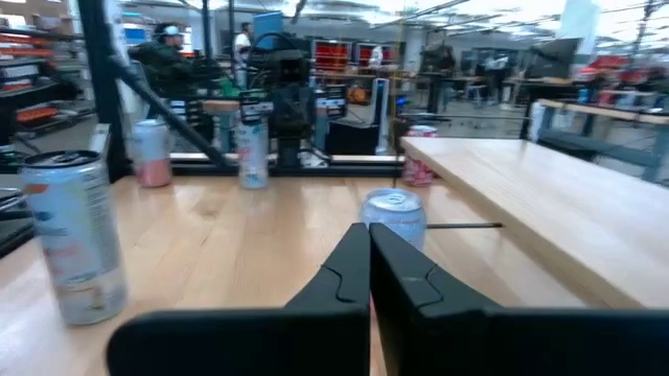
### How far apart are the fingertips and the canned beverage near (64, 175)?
About 274 mm from the canned beverage near (64, 175).

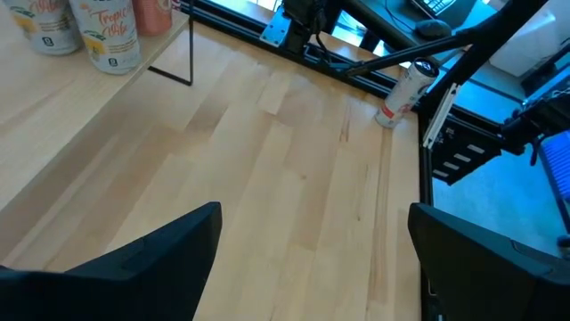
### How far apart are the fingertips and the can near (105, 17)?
About 316 mm from the can near (105, 17).

